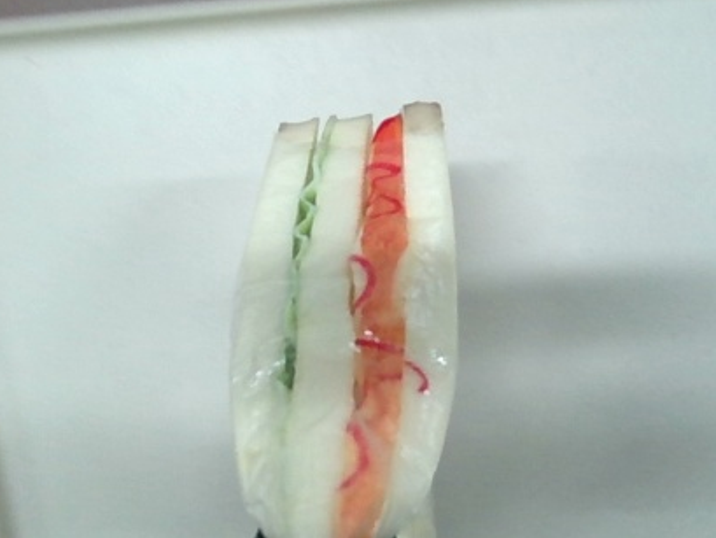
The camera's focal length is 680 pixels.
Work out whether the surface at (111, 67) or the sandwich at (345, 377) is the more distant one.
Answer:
the surface at (111, 67)
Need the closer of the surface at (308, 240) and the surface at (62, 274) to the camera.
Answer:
the surface at (308, 240)
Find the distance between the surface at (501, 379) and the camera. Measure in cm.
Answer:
approx. 29 centimeters
